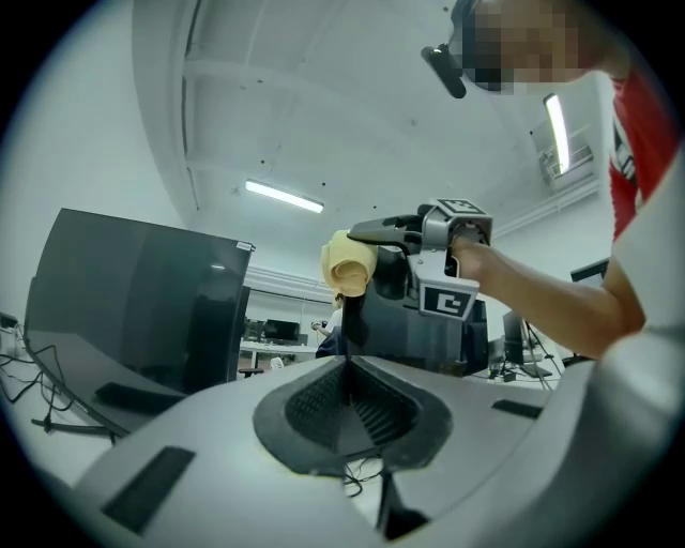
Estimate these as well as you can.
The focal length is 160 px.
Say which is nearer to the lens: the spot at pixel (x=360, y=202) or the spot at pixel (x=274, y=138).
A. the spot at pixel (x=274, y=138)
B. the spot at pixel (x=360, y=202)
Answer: A
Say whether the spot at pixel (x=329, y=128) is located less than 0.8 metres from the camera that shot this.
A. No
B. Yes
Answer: A
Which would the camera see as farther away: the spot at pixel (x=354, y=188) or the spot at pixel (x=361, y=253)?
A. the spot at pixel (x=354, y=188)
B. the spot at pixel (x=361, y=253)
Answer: A
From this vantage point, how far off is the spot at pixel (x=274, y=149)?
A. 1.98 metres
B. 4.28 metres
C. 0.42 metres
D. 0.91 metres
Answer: A
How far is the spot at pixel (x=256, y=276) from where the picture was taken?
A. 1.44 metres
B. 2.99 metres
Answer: B
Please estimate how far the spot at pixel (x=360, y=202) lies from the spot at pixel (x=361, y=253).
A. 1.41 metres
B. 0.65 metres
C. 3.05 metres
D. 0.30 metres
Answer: C
